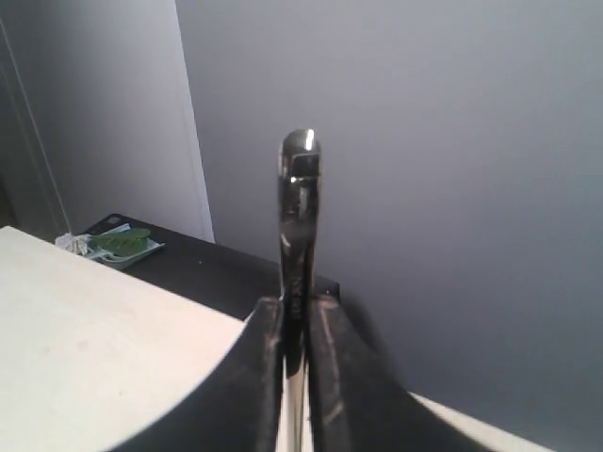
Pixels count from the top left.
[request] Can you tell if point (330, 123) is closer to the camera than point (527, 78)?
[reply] No.
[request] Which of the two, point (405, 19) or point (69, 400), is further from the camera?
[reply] Point (405, 19).
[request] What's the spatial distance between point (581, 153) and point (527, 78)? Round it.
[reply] 10 cm.
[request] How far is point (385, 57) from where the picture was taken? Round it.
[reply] 63 cm.
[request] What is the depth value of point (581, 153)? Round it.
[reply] 53 cm.
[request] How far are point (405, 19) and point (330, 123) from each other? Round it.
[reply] 20 cm.
